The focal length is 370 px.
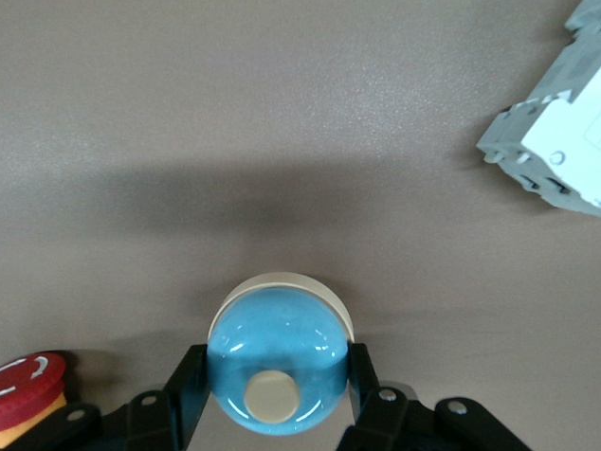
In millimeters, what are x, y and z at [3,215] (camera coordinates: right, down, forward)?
(-132, -4, 162)

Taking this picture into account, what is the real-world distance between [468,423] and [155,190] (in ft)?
0.457

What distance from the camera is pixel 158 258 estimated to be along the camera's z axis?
0.161 m

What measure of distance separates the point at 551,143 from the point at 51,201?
19.1 centimetres

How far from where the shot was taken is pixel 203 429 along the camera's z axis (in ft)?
0.577

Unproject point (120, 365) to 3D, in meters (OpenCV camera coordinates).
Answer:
(-0.085, 0.066, 0.173)

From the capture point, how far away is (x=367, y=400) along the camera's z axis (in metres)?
0.112

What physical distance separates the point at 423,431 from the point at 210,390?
3.15 inches

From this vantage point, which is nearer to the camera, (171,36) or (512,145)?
(512,145)

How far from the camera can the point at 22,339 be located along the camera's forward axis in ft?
0.569

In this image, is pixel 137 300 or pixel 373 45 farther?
pixel 137 300

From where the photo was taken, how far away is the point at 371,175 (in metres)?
0.149

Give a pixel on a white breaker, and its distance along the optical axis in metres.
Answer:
(555,140), 0.108 metres

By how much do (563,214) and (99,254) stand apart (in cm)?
19.8

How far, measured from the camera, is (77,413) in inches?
4.06

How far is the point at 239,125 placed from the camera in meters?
0.148

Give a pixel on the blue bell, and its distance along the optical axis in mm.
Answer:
(278,364), 128 mm

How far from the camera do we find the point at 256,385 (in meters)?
0.124

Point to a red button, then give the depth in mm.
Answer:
(25, 382), 153 mm

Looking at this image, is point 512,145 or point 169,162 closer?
point 512,145
